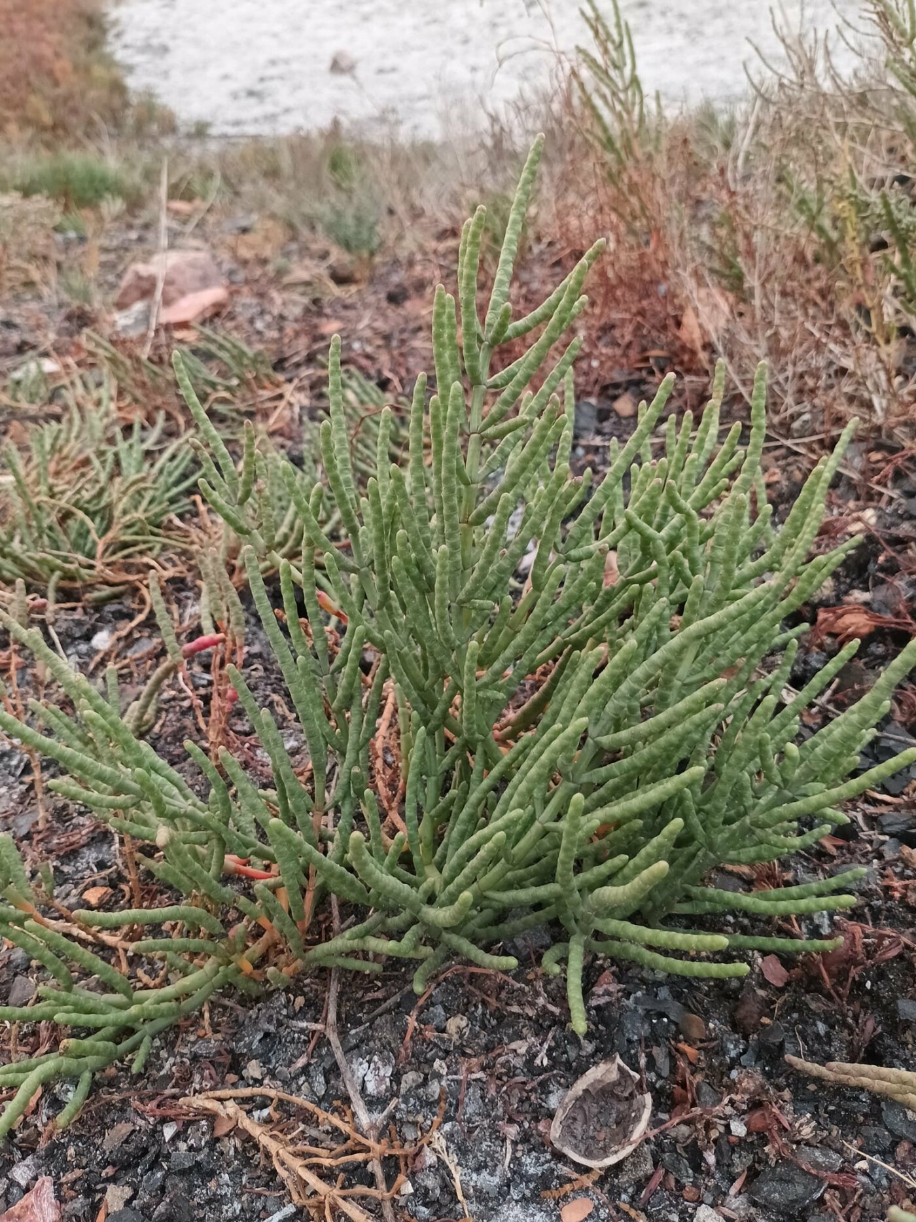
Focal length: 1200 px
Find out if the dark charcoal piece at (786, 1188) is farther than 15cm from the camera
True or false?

True

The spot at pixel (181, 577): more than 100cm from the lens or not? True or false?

False

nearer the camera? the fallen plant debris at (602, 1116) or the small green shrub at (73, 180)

The fallen plant debris is closer.

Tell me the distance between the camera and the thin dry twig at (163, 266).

Approximately 68.1cm.

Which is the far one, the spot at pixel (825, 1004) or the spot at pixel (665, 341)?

Looks like the spot at pixel (665, 341).

